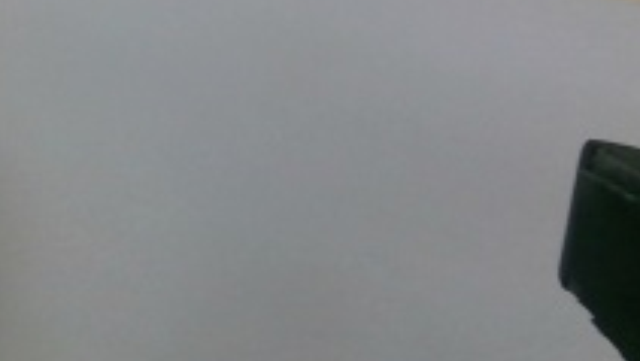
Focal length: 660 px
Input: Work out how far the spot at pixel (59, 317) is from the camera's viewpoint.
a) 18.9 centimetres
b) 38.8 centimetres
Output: a)
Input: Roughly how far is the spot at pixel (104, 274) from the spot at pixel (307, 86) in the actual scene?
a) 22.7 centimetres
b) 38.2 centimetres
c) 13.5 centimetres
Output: c)
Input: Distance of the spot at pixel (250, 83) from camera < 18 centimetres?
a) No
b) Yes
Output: a)
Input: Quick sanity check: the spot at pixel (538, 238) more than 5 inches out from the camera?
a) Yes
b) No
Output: a)
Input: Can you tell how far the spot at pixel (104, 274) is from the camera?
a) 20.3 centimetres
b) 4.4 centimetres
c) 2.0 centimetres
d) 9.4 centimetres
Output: a)
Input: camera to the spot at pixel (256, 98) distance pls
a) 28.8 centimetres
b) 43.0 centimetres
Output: a)
